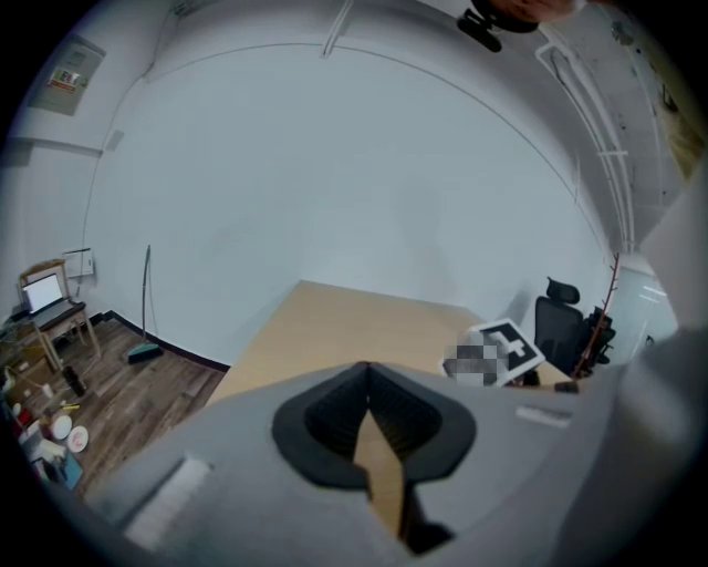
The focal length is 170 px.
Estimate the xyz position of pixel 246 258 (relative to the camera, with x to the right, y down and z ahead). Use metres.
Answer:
(-0.518, -0.106, 0.674)

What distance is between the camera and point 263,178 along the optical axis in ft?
1.96

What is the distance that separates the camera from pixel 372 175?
664mm

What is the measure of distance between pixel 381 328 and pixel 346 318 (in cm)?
10.6

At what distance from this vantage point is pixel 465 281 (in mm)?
877

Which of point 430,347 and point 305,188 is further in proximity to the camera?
point 305,188

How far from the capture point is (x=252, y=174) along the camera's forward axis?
0.58 metres

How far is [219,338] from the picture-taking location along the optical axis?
29.40 inches

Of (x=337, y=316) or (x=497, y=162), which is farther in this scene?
(x=497, y=162)

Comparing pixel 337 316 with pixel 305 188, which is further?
pixel 305 188

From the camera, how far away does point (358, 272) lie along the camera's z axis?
30.24 inches

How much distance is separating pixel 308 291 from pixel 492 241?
1.06 m

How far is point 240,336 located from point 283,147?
3.092 ft

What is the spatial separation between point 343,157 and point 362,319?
26.30 inches

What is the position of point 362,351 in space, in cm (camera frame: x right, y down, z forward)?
(0.6, 15.7, 35.9)

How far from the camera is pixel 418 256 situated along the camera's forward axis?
0.79 m

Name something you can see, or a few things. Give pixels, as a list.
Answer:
- chair (559, 322)

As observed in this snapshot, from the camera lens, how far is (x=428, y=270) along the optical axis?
2.692 ft
